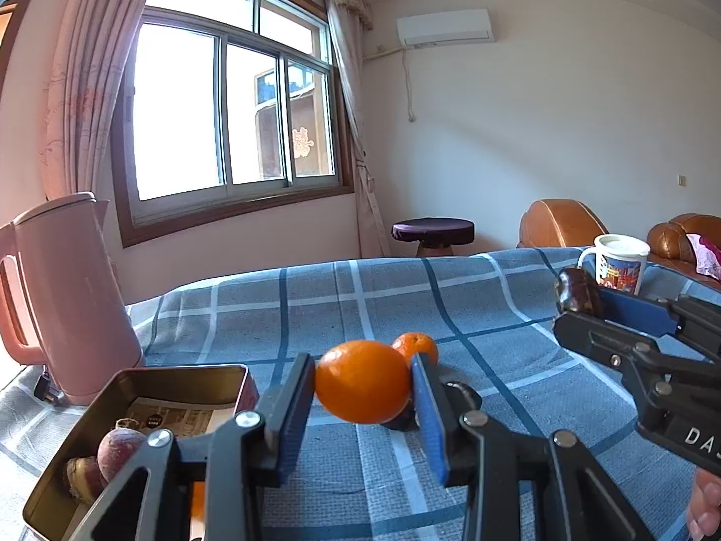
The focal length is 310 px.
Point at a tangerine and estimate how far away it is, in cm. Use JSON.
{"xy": [364, 384], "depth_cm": 10.8}
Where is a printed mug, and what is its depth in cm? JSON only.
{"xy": [621, 256], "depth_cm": 31.4}
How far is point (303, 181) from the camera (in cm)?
193.5
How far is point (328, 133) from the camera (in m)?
2.155
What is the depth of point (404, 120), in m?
2.339
